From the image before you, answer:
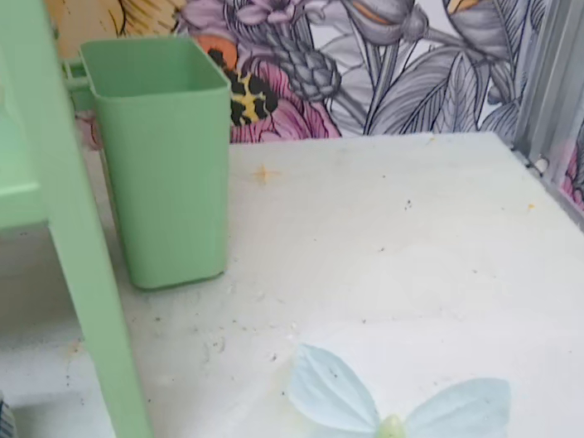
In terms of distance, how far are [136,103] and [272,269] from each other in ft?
0.404

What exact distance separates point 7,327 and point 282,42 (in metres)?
0.291

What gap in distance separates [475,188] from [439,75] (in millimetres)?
125

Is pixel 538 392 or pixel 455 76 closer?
pixel 538 392

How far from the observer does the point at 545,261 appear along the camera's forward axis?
33.9 centimetres

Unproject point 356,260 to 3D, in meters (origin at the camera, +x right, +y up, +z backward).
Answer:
(0.038, -0.026, -0.335)

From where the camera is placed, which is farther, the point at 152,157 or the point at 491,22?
the point at 491,22

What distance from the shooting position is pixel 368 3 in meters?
0.458

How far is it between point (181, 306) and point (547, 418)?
18.7cm

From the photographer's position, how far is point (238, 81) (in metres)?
0.473

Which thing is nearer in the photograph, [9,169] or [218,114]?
[9,169]

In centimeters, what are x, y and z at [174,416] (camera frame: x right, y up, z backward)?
(-5.2, -8.2, -23.6)

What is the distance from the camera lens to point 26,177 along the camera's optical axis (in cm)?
14.6

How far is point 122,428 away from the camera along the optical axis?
19.1 centimetres

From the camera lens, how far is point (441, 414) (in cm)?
24.2

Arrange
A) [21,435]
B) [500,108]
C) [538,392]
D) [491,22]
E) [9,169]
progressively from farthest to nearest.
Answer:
[500,108], [491,22], [538,392], [21,435], [9,169]

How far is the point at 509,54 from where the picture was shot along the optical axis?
49.1 cm

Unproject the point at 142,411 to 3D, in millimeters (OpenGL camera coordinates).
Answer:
(-53, -65, -192)

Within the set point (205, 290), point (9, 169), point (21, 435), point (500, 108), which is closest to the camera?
point (9, 169)

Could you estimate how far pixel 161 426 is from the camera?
0.761ft

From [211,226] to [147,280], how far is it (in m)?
0.044

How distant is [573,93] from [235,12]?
0.280 metres

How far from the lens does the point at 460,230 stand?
14.36 inches
